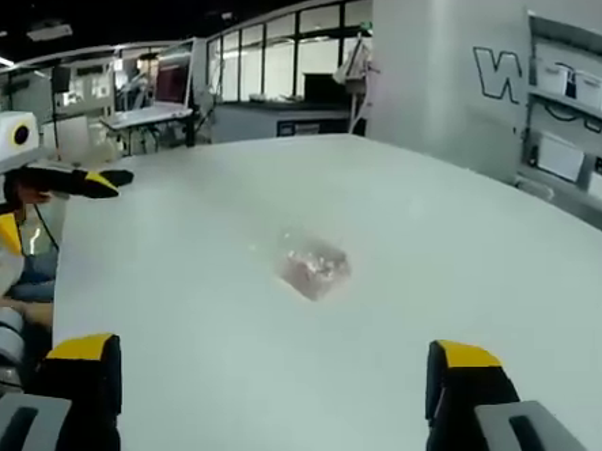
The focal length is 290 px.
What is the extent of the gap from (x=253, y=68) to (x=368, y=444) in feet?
17.933

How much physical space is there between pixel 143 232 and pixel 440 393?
0.417 meters

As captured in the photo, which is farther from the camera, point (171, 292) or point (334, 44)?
point (334, 44)

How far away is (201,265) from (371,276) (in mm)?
203

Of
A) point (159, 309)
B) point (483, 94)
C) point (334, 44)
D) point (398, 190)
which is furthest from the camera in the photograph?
point (334, 44)

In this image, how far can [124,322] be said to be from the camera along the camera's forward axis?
224 millimetres

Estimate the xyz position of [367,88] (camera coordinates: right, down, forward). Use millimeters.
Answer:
(727, -1399, 2695)

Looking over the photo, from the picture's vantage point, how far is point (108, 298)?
248 millimetres

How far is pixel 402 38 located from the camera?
218.4cm

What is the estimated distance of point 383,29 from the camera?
7.476ft

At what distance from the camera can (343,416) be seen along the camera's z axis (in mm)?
172

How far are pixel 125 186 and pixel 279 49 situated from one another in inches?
183.35

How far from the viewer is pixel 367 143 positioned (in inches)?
47.02

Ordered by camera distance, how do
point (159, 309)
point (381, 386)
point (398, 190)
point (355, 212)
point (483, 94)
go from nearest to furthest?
point (381, 386), point (159, 309), point (355, 212), point (398, 190), point (483, 94)

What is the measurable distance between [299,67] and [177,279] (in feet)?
15.027

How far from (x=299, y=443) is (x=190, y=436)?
72 millimetres

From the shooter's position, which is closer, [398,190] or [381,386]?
[381,386]

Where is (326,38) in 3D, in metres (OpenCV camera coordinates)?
(0.463, -2.740, 3.595)

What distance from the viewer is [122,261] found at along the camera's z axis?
12.21 inches

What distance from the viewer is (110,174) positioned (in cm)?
54.8

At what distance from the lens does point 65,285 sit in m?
0.247

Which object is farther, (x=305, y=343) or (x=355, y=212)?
(x=355, y=212)

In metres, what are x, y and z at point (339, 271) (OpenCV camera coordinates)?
(0.046, 0.055, 0.340)
